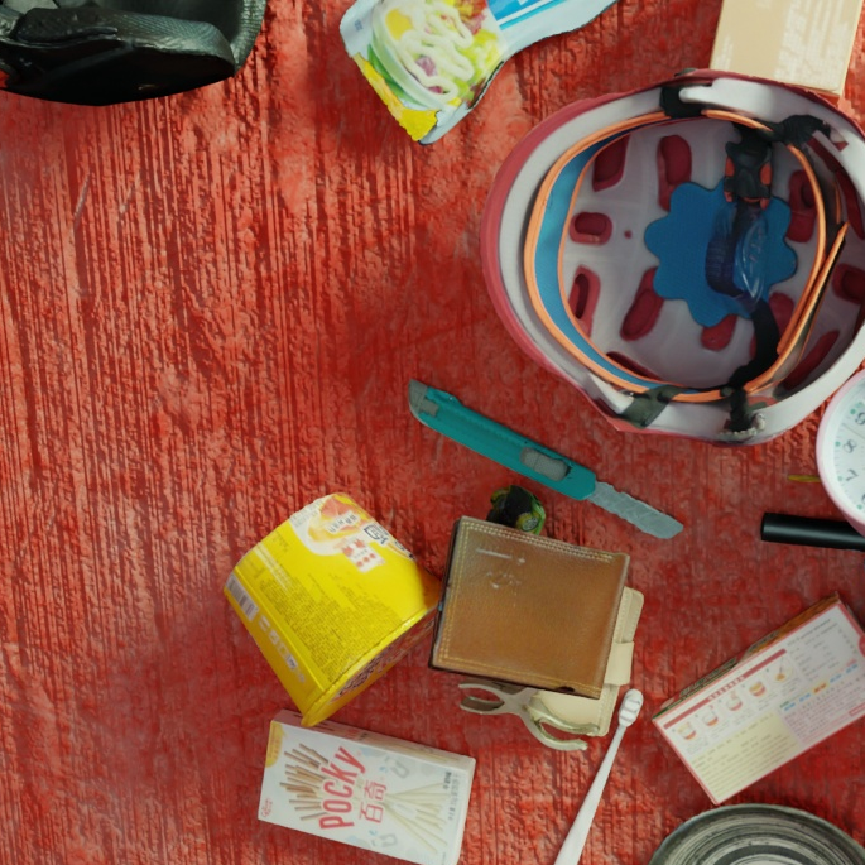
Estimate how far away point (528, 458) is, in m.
0.796
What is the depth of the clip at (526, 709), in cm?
80.3
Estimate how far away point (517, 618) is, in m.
0.736
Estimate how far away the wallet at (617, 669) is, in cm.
82.0
